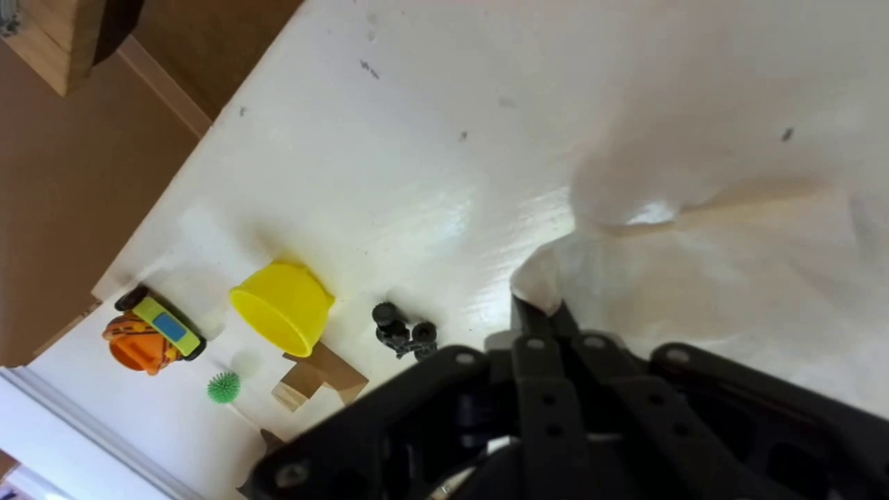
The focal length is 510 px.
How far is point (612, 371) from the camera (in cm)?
11.5
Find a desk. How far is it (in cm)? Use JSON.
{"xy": [389, 132], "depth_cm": 18.8}
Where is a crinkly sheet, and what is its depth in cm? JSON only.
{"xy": [722, 285], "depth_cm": 16.1}
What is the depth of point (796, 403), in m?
0.102
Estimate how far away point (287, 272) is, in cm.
30.4
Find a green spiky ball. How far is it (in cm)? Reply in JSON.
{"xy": [223, 387], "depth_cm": 63.4}
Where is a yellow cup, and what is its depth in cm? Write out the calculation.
Pixel: (285, 306)
Edge pixels: (255, 273), (320, 338)
Apparent size = sqrt((320 - 255)^2 + (338 - 273)^2) = 92 px
Physical size ≈ 5.3 cm
Distance from the camera = focal length * physical size / apparent size = 510 * 5.3 / 92 = 29.4 cm
